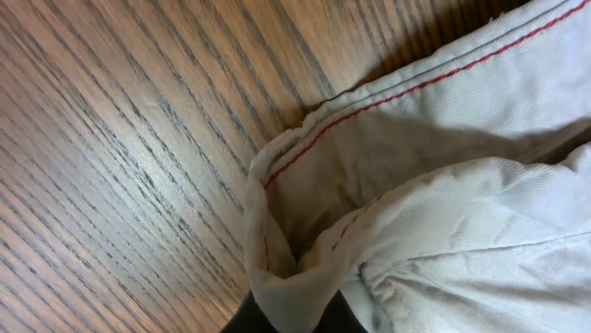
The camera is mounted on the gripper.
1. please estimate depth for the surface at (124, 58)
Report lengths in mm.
about 87 mm
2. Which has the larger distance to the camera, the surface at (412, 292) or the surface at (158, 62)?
the surface at (412, 292)
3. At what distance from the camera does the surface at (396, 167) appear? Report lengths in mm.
about 99 mm
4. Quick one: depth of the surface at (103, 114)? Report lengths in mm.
about 92 mm
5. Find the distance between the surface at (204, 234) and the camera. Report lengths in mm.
about 109 mm
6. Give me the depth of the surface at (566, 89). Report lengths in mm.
about 90 mm
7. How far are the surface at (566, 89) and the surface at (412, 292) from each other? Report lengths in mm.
about 84 mm
